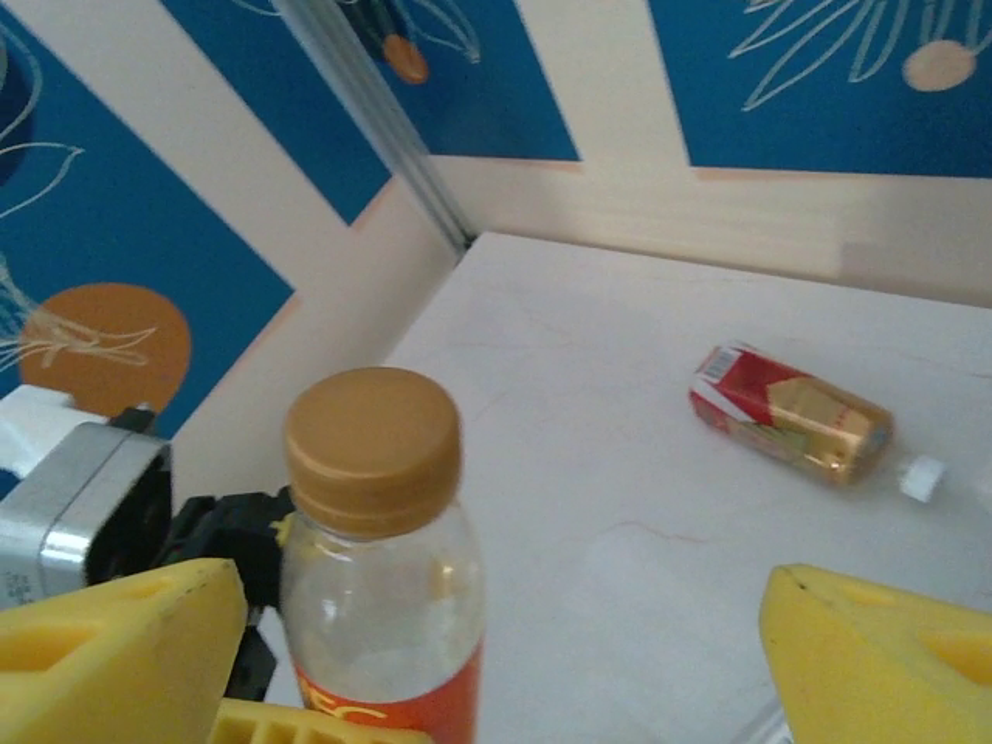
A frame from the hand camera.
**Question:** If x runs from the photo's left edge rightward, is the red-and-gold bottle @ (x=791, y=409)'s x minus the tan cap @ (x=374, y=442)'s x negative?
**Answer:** no

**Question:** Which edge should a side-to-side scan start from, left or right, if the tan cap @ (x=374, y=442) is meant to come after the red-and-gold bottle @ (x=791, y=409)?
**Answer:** right

